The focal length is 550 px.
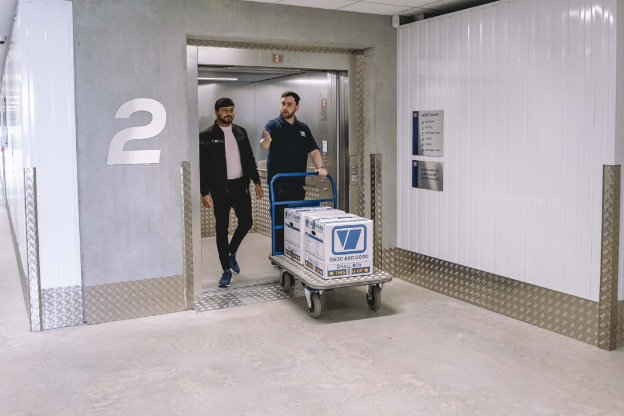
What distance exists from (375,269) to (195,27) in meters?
2.93

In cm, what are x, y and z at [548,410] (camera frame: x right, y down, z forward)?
(142, 121, 355)

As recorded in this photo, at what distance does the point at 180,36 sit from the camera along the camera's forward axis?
16.4 ft

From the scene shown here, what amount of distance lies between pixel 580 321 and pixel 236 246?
11.5 ft

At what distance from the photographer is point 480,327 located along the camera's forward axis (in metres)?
5.00

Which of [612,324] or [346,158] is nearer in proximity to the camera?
[612,324]

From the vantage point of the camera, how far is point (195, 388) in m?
3.70

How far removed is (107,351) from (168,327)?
670mm

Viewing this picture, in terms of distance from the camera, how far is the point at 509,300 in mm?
5296

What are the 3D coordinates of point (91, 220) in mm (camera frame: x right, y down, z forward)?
(-2015, 109, 4846)

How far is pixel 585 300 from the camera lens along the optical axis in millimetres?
4662

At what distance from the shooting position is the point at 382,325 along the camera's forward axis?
500 centimetres

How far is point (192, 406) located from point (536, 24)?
13.6ft

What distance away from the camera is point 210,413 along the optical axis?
3.38 metres

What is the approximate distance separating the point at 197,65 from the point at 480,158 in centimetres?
315

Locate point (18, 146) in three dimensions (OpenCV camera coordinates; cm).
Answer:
(-367, -77, 651)

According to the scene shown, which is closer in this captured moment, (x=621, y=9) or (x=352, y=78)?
(x=621, y=9)

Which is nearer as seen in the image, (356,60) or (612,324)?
(612,324)

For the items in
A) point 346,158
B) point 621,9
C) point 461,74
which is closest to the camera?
point 621,9

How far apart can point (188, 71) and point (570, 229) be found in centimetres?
379

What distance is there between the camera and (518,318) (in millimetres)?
5226

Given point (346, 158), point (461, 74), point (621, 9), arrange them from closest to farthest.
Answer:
point (621, 9), point (461, 74), point (346, 158)

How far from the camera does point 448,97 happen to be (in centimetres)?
571
